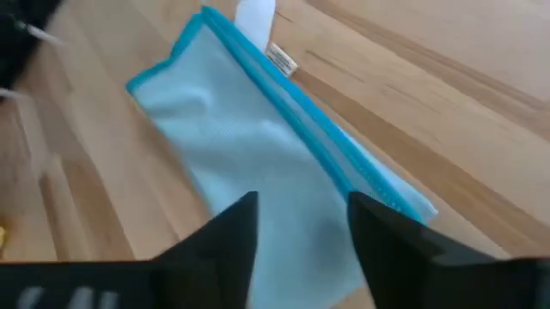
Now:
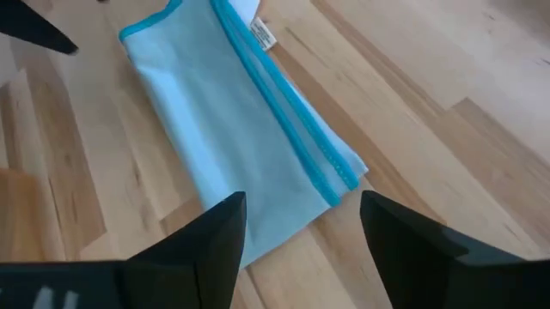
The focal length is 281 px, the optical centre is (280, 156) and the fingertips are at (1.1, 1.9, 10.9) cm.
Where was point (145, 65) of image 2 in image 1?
[160, 117]
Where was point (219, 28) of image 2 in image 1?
[233, 61]
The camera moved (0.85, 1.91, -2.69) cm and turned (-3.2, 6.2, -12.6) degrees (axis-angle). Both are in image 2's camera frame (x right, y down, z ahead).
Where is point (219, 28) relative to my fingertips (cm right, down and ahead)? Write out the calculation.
In image 1: (233, 61)
Lens distortion: small
Without the rotation = (233, 61) rotated by (3.2, -6.2, 12.6) degrees = (225, 29)
Shift in x = 225 - 219 = 6 px, too small to triangulate
Estimated depth ~ 21.4 cm
Right of the camera ~ -4.7 cm
Down from the camera ~ -9.9 cm
Offset = (right, down, depth) - fingertips = (-4.7, -9.9, 21.4) - (1.1, 1.9, 10.9) = (-5.8, -11.8, 10.5) cm
Would the fingertips close on that exact spot? no
